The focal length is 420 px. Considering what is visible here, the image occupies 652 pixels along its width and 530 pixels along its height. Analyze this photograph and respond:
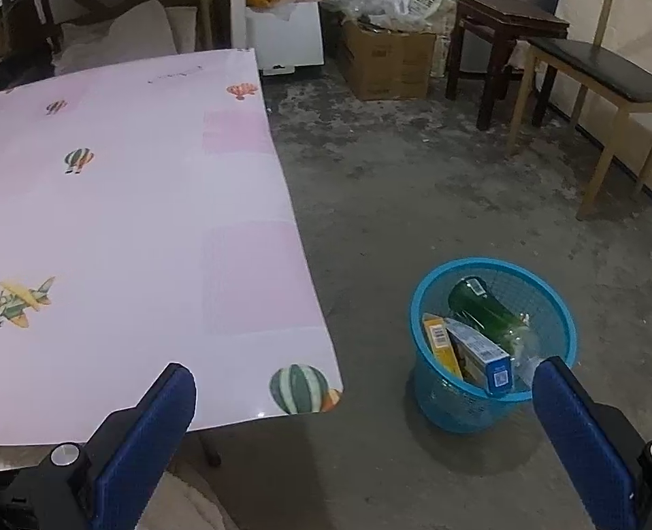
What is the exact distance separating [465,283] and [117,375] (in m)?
0.525

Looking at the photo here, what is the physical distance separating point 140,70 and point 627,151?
152.3 cm

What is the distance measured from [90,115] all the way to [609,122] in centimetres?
159.6

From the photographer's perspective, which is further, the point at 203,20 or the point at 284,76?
the point at 284,76

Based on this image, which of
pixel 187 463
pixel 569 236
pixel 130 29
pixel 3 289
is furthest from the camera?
pixel 130 29

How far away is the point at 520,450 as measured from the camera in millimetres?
620

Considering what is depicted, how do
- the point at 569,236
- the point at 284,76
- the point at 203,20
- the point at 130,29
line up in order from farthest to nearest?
the point at 284,76
the point at 203,20
the point at 130,29
the point at 569,236

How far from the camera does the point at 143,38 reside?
1.173 meters

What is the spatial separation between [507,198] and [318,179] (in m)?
0.536

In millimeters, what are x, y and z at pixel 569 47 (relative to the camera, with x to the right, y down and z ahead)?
(707, -640, 961)

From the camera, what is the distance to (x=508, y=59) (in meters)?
1.174

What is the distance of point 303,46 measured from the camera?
156.6cm

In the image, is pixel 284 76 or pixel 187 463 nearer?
pixel 187 463

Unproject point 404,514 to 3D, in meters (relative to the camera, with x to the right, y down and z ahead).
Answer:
(0.115, 0.390, 0.565)

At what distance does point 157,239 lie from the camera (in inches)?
11.52

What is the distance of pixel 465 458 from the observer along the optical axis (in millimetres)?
621

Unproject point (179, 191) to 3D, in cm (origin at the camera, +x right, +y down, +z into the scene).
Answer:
(-12.3, -6.0, 33.4)

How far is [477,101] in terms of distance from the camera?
154.0 centimetres

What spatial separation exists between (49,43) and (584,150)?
195.6cm

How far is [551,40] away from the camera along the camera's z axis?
0.993 metres

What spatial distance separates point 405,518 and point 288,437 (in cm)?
23.4

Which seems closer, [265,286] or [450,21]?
[265,286]

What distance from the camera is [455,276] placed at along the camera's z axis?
0.647 m
